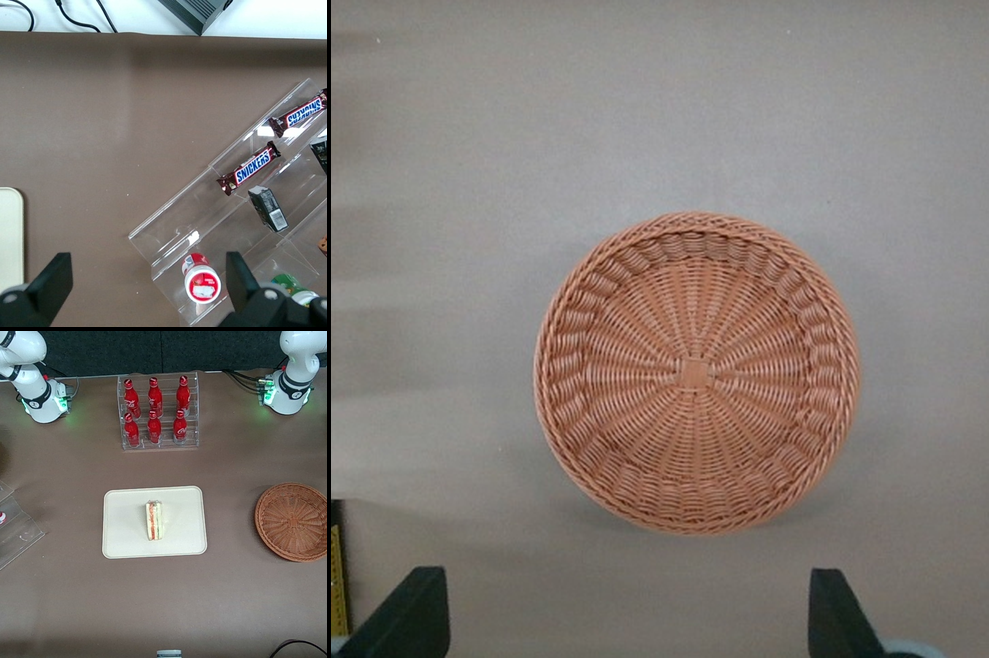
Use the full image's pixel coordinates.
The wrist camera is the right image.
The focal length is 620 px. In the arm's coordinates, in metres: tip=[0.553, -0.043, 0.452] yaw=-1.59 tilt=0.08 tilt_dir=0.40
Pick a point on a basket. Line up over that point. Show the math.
Basket: pixel (698, 373)
Going straight down, the gripper lands at: (678, 391)
Gap right in the image ≈ 0.019 m
Gap up in the image ≈ 0.017 m
Image right, in the arm's axes = (cos(yaw), sin(yaw)) = (cos(-1.59), sin(-1.59)) = (-0.019, -1.000)
Image up, in the arm's axes = (-sin(yaw), cos(yaw)) = (1.000, -0.019)
Move = gap right * image right + gap up * image up = 0.019 * (-0.019, -1.000) + 0.017 * (1.000, -0.019) = (0.017, -0.019) m
Goal = tip + move = (0.553, -0.043) + (0.017, -0.019) = (0.570, -0.062) m
Length of the move = sqrt(0.017^2 + (-0.019)^2) = 0.025 m
Lined up to begin with (within 0.02 m)? 0.025 >= 0.02, so no
